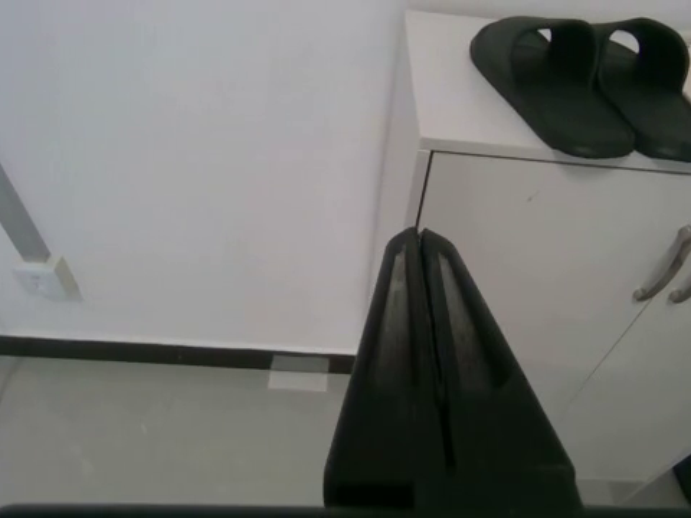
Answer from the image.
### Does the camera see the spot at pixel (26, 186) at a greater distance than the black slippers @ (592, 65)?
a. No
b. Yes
b. Yes

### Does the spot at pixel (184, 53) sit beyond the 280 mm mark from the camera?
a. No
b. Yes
b. Yes

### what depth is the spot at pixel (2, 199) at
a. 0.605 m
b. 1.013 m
a. 0.605 m

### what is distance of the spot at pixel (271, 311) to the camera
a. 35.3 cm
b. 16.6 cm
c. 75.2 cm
c. 75.2 cm

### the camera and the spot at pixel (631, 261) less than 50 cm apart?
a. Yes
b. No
a. Yes

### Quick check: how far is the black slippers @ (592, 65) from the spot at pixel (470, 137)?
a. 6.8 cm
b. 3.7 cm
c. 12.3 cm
c. 12.3 cm

